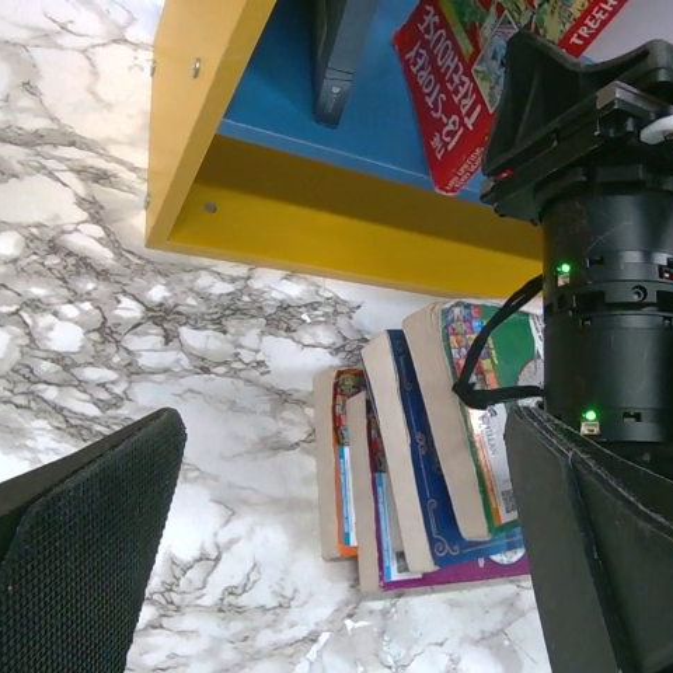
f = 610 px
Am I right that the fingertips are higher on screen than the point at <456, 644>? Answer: Yes.
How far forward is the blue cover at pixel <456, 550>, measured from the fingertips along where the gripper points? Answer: 2.1 in in the pointing direction.
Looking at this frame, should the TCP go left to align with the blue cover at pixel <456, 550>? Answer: no
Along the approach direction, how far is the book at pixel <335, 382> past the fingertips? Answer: Around 6.9 in forward.
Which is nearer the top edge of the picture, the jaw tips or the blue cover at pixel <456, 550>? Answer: The jaw tips are nearer the top of the picture than the blue cover at pixel <456, 550>.
